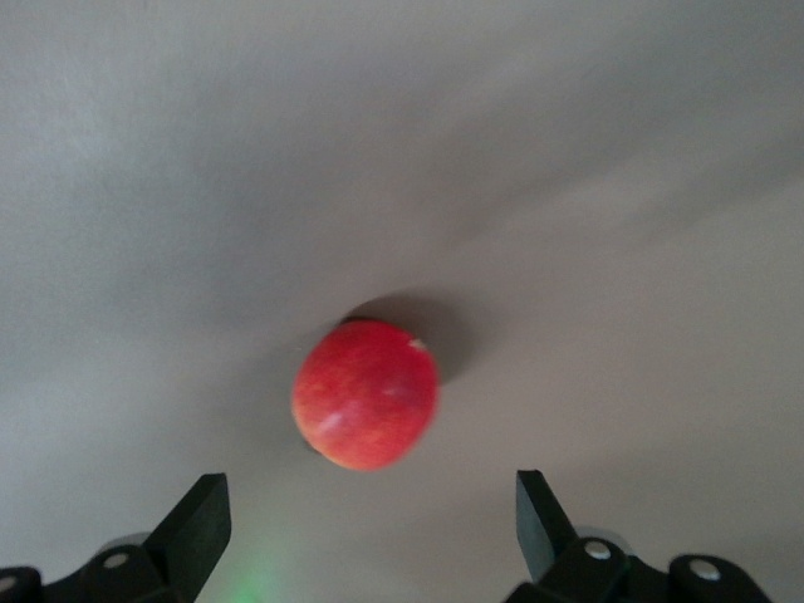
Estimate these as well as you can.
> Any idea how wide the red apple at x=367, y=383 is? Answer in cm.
Looks like 7.0 centimetres.
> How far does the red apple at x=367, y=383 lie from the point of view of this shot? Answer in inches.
Approximately 9.3 inches.
